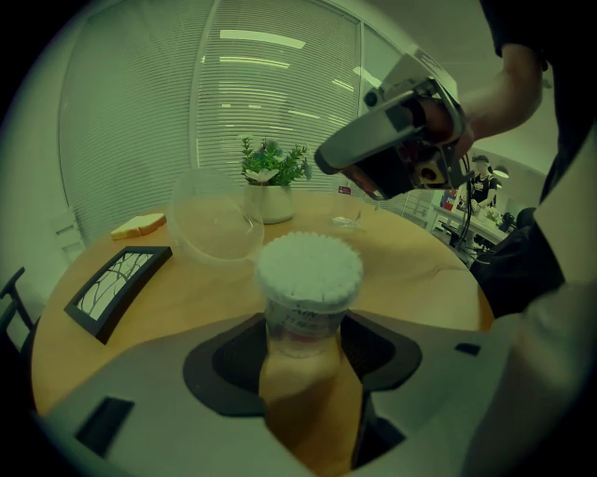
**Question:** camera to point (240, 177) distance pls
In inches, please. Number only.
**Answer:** 29.9

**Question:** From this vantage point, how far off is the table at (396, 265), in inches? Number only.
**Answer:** 7.4

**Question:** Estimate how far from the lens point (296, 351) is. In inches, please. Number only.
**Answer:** 3.0

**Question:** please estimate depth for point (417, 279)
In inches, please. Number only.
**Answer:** 6.3

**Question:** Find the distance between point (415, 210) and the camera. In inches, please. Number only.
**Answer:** 56.0

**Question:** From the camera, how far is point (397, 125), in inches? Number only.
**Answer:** 2.8

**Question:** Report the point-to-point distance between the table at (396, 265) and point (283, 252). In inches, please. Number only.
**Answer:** 7.6

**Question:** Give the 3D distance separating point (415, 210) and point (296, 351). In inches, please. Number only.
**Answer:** 78.4

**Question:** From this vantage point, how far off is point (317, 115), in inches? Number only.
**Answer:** 29.2

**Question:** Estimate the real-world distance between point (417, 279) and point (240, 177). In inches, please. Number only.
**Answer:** 35.6

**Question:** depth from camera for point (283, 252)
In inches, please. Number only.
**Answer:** 3.2

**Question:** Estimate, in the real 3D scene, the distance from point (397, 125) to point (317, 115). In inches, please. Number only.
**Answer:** 39.4

